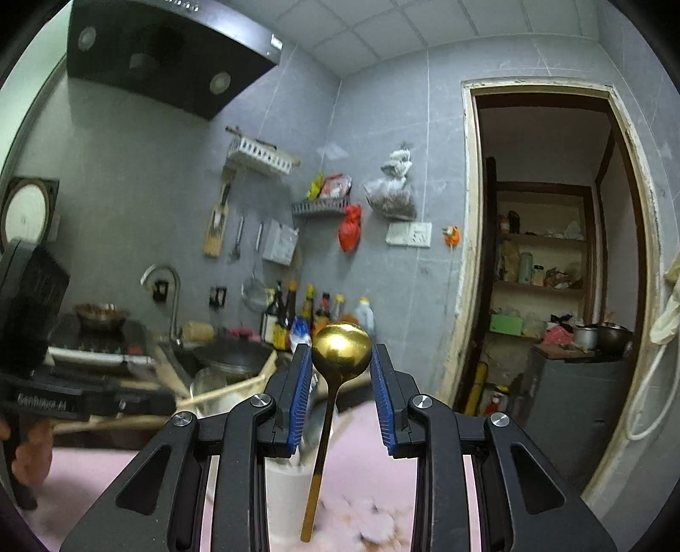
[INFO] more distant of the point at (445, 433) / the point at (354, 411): point at (354, 411)
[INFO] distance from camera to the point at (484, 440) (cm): 6.2
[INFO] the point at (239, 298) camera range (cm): 101.5
